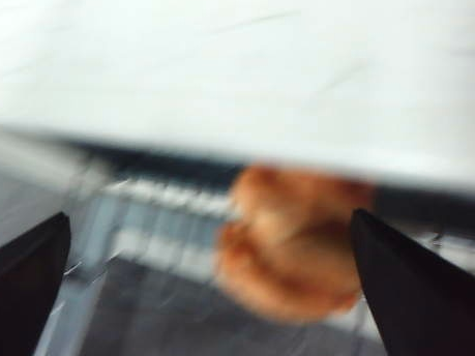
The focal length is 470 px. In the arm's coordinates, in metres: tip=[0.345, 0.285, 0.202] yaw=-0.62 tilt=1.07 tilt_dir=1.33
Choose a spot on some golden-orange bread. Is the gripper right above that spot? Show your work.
Golden-orange bread: pixel (283, 299)
Going straight down, the gripper lands at: (290, 267)
Offset right in the picture ≈ -0.006 m
Offset up in the picture ≈ -0.008 m
Picture right, in the arm's axes = (cos(yaw), sin(yaw)) = (cos(-0.62), sin(-0.62)) = (0.814, -0.581)
Picture up, in the arm's axes = (-sin(yaw), cos(yaw)) = (0.581, 0.814)
Move = offset right × picture right + offset up × picture up = -0.006 × (0.814, -0.581) + (-0.008) × (0.581, 0.814) = (-0.010, -0.003) m
Target = tip + move = (0.345, 0.285) + (-0.010, -0.003) = (0.335, 0.282) m
Length of the move = √((-0.010)² + (-0.003)²) = 0.010 m
Lined up (within 0.02 m)? 0.010 < 0.02, so yes
